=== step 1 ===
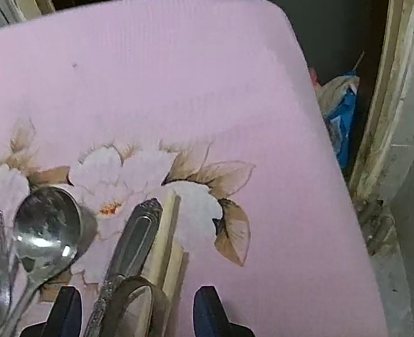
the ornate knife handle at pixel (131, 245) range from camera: 16 cm
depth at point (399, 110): 72 cm
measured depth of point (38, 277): 15 cm
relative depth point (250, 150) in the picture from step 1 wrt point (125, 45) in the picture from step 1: -8 cm
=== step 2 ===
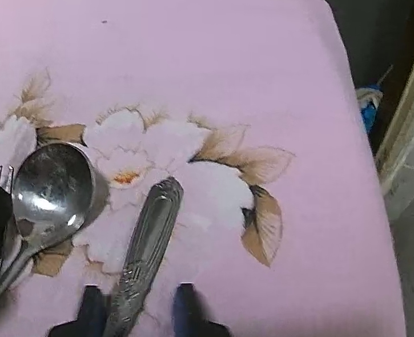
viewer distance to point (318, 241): 13 cm
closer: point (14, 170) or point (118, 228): Point (118, 228)
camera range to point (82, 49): 22 cm
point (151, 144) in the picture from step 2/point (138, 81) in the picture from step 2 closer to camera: Point (151, 144) in the picture from step 2
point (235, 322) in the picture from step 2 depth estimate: 11 cm
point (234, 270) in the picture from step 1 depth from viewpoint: 14 cm
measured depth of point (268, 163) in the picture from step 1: 18 cm
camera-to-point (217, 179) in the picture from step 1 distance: 18 cm
